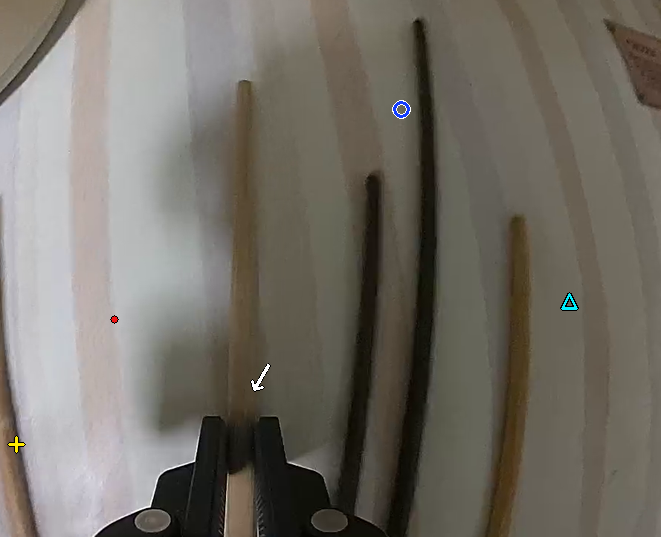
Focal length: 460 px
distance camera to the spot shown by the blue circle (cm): 15.8
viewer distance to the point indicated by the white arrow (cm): 13.5
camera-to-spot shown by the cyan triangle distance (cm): 16.1
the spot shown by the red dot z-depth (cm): 13.0
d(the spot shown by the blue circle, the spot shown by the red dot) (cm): 12.2
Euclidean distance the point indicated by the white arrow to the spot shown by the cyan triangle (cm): 12.2
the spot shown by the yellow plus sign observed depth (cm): 11.7
